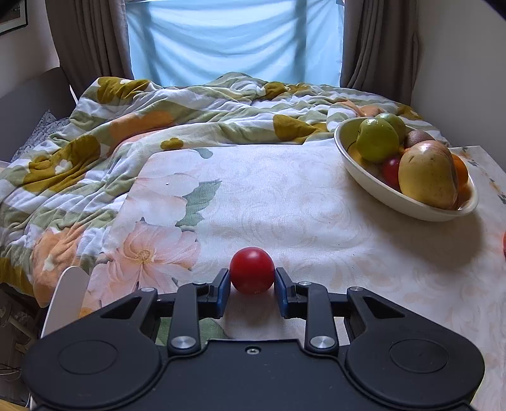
Is the red fruit located at (252, 267) too wide to be grasped by fingers that can open only to 46 mm?
No.

in the frame, does the bowl located at (345, 136) sit left or right of the red fruit located at (252, 267)?
Right.

In the image, to move the bowl located at (345, 136) to the red fruit located at (252, 267), is the direction down or up?
Down.

Camera-relative depth: does the red fruit located at (252, 267) move closer or farther to get to the bowl located at (345, 136)?
Farther.

